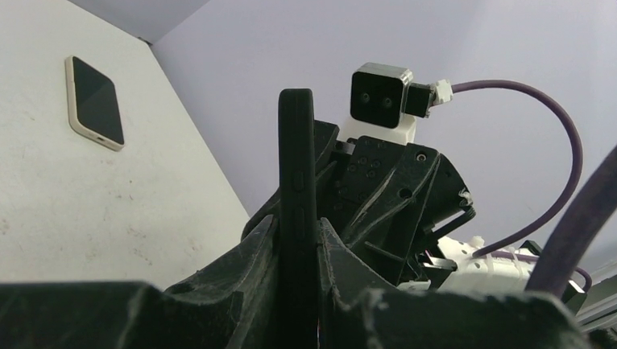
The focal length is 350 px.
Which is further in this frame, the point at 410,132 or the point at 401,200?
the point at 410,132

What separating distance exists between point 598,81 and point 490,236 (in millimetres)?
391

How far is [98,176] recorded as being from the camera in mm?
429

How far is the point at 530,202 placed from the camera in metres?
0.754

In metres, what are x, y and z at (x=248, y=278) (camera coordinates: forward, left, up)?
(0.082, 0.014, -0.025)

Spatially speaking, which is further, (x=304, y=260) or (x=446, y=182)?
(x=446, y=182)

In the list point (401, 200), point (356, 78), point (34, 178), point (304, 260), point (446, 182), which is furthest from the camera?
point (34, 178)

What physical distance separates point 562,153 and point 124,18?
3.247 ft

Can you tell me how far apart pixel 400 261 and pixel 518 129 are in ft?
2.257

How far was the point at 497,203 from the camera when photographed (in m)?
0.763

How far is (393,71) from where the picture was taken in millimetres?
264

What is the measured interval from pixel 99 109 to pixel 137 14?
1.264ft

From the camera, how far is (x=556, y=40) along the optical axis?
0.733 metres

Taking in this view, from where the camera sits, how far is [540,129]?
2.459 ft

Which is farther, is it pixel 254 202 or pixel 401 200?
pixel 254 202

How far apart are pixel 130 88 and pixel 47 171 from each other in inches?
12.00

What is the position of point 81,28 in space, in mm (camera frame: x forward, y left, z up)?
(595, 385, 248)

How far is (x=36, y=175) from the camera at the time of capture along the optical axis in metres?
0.351

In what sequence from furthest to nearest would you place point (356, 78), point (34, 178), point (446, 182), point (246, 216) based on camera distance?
1. point (246, 216)
2. point (34, 178)
3. point (446, 182)
4. point (356, 78)

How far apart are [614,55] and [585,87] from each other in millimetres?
86

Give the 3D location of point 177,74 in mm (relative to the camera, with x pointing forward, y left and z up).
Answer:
(860, 321, 245)

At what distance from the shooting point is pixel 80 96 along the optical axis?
0.467 m

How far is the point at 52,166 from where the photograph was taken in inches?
14.77
